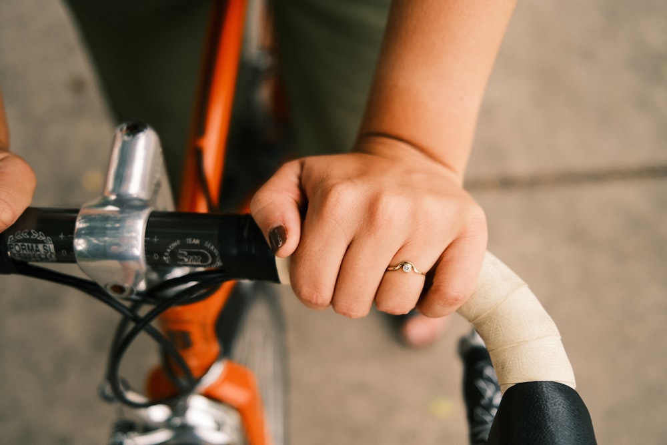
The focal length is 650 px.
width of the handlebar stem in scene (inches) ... 1.5
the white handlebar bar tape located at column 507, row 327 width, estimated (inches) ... 1.4
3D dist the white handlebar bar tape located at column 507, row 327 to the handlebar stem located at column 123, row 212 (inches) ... 6.6
